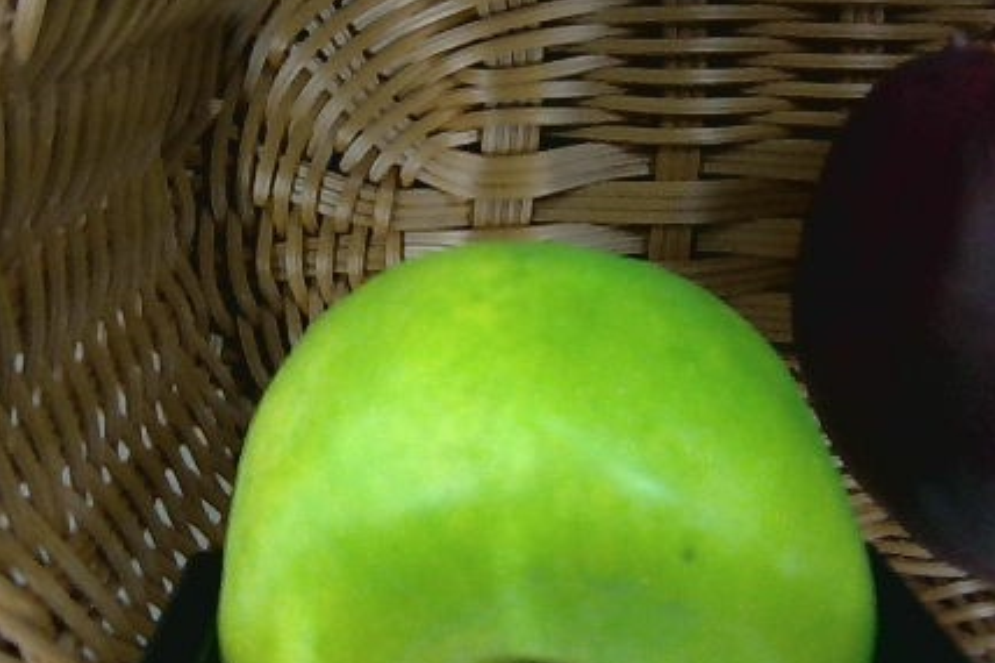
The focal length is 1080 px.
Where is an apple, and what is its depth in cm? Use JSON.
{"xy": [542, 515], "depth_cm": 12.5}
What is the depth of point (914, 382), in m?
0.158
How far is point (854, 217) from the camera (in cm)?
16.8
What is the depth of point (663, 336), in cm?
13.9
